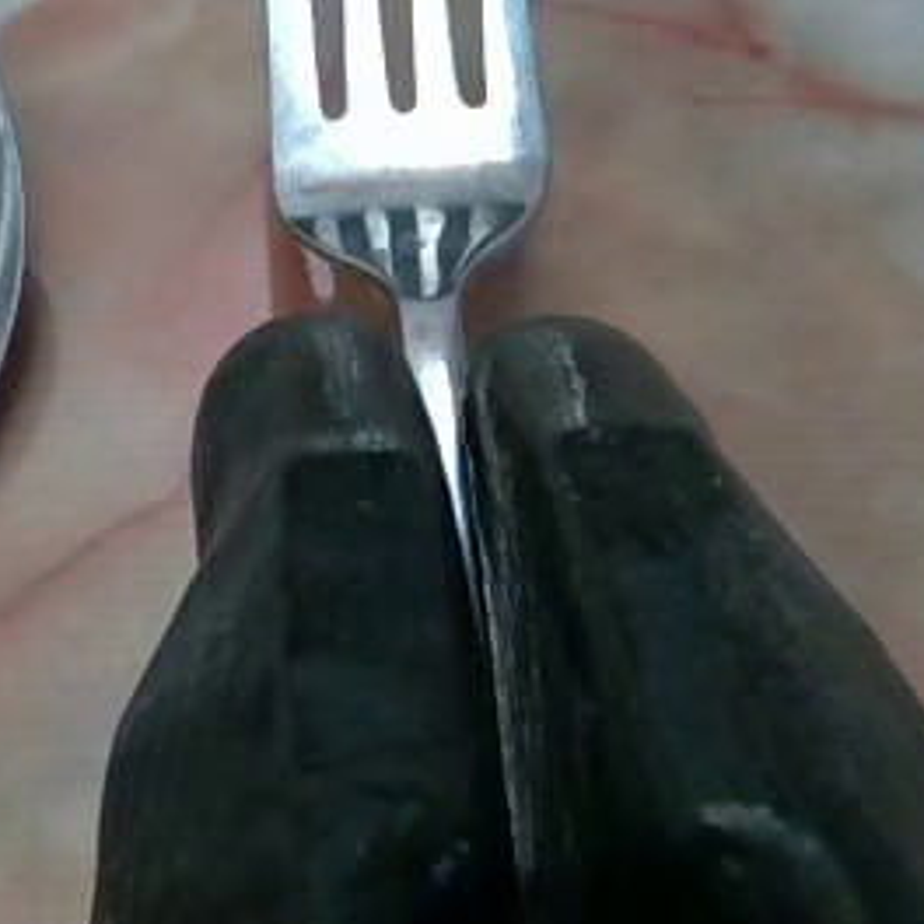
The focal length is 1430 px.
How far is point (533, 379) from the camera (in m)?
0.094
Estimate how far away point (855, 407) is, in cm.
12.6
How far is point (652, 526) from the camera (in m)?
0.072
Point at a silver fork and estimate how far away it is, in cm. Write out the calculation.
Location: (411, 190)
Edge pixels: (276, 147), (545, 134)
Size in the image = √((545 − 276)² + (147 − 134)²) = 269 px
Real size ≈ 2.6 cm
Distance = focal length × real size ÷ size in the image = 1430 × 2.6 ÷ 269 = 13.8 cm
